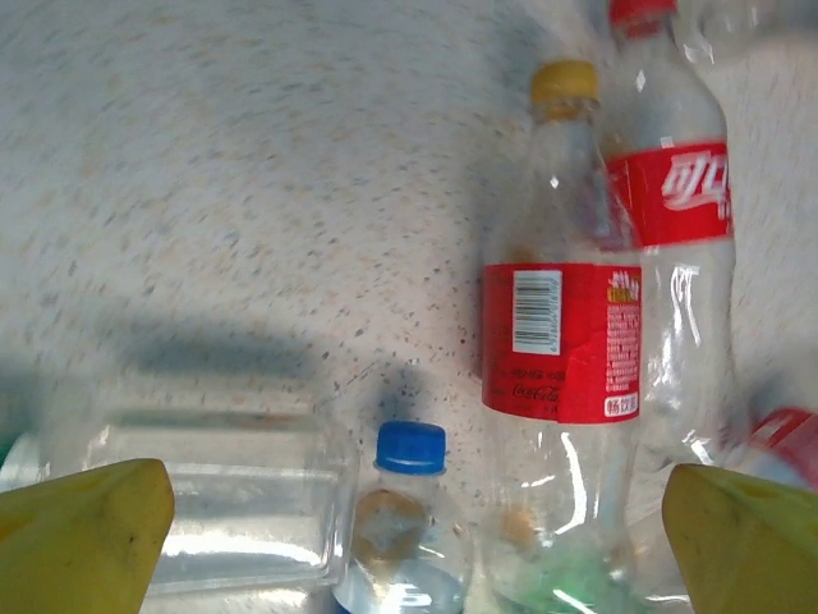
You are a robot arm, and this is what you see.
[request] With the gripper opened to 3 cm, will the red label at pixel (560, 322) fit between the fingers?
[reply] No.
[request] what depth is the blue-capped bottle at
A rough figure will do.
[reply] 22 cm.
